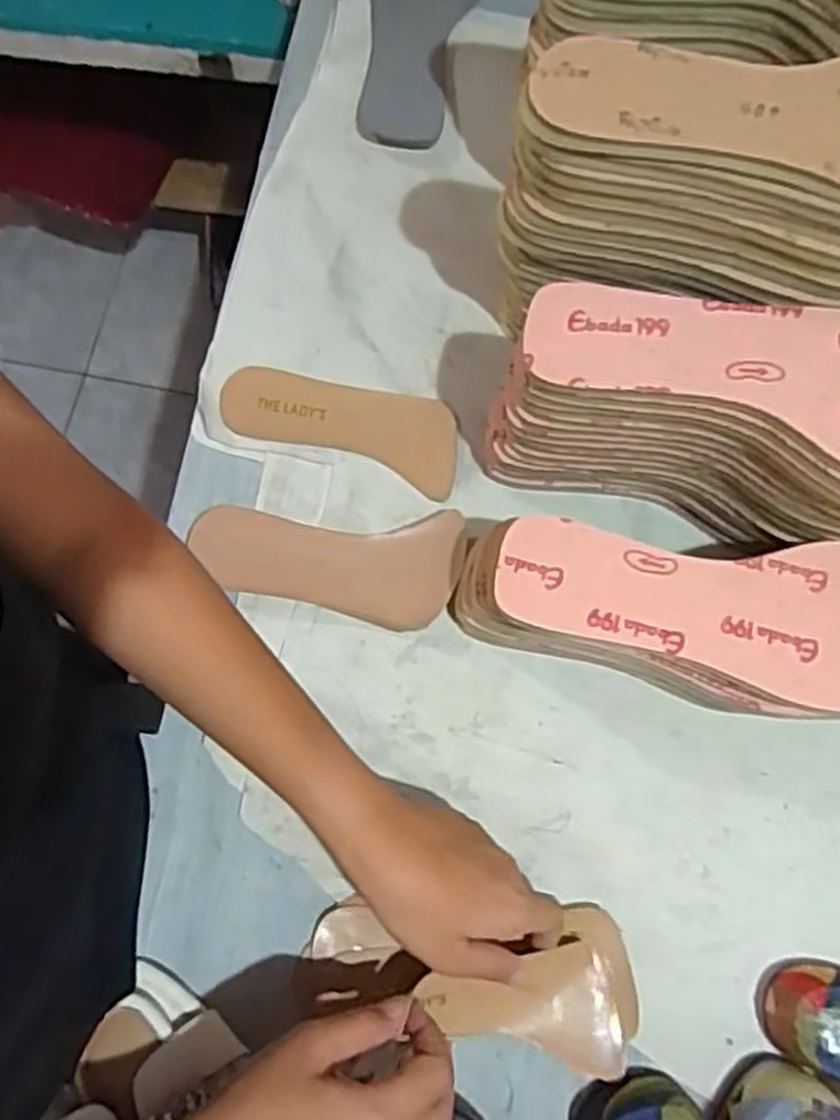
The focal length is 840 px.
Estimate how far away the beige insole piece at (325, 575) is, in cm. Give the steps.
Edges: (187, 545), (464, 552)
Physical size ≈ 16.7 cm
Size in pixels = √((464 − 187)² + (552 − 545)²) = 277 px
Depth = focal length × physical size ÷ size in pixels = 840 × 16.7 ÷ 277 = 50.6 cm
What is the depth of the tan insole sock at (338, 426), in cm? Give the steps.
Edges: (223, 382), (457, 460)
Physical size ≈ 15.9 cm
Size in pixels = √((457 − 223)² + (460 − 382)²) = 247 px
Depth = focal length × physical size ÷ size in pixels = 840 × 15.9 ÷ 247 = 54.1 cm
